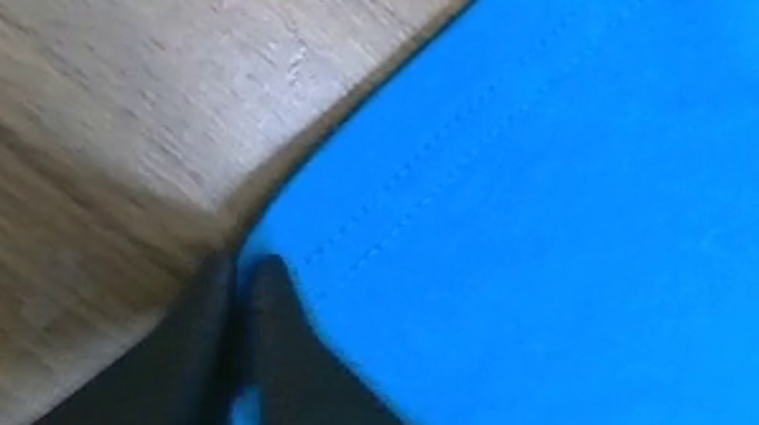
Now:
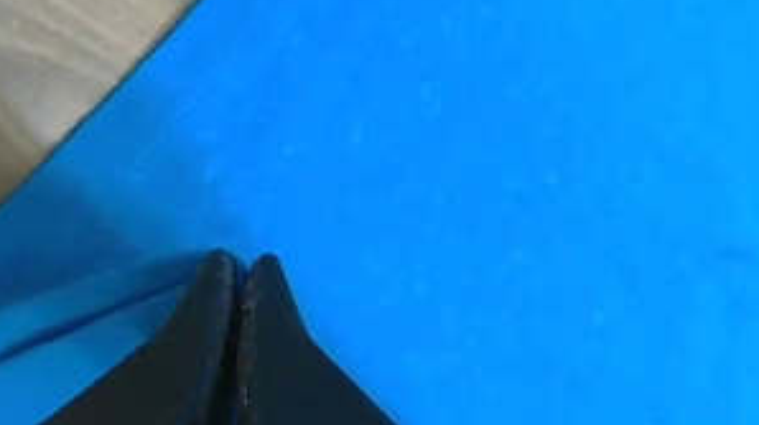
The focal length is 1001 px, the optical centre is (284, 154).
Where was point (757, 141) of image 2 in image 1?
out of view
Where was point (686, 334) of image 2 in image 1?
out of view
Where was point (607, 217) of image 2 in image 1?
out of view
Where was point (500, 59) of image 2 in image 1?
out of view
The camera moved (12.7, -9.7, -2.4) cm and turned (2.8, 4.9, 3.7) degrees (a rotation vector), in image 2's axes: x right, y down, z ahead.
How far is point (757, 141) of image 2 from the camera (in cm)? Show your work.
Same point in image 1: out of view, so can't triangulate
Depth by eye ≈ 29.6 cm
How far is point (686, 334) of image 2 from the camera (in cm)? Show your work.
Same point in image 1: out of view, so can't triangulate
Depth by eye ≈ 29.5 cm
